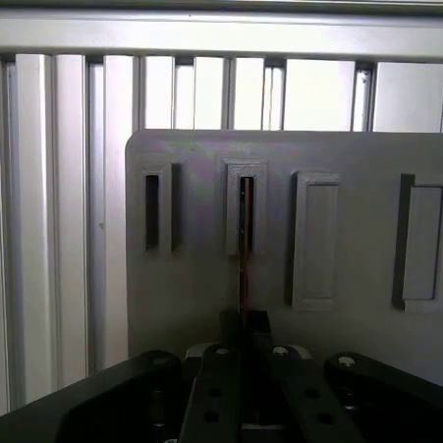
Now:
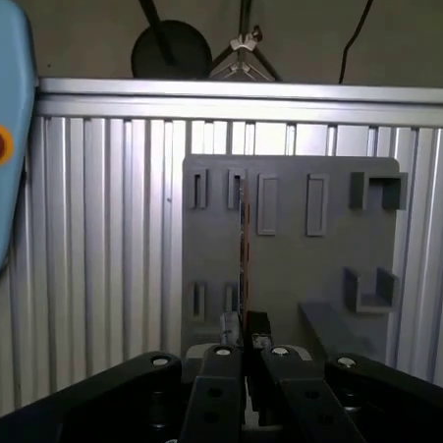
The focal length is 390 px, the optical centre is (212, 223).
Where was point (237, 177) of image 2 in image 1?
[246, 180]
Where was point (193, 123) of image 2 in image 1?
[150, 61]
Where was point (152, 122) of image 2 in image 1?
[60, 59]
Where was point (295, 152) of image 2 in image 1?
[372, 124]
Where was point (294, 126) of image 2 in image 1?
[370, 69]
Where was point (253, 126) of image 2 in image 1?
[282, 69]
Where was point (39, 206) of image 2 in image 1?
out of view
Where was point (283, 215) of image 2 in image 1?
[346, 264]
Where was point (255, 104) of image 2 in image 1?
[287, 18]
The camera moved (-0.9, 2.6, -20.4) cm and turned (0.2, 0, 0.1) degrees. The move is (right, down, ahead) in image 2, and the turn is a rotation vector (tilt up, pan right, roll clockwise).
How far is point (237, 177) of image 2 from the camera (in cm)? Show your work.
Match in image 1: (246, 180)
Lens distortion: small
With the camera's turn undone = (246, 180) rotated by (-0.2, 0, -0.1) degrees = (246, 181)
Disparity in x = 246 - 237 = 9 px, too small to triangulate
Depth by eye ≈ 36.0 cm
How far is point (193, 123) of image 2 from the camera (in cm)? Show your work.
Match in image 1: (150, 61)
Lens distortion: small
With the camera's turn undone = (150, 61) rotated by (-0.2, 0, -0.1) degrees = (150, 63)
Disparity in y = 63 - 123 = -60 px
Pixels from centre = 63 - 223 = -160 px
Depth = (focal length × move down - pixels from centre × move ahead) / disparity = (390 × 2.6 - (-160) × (-20.4)) / (-60) = (1014 - 3264) / (-60) = -2250 / (-60) = 37.5 cm
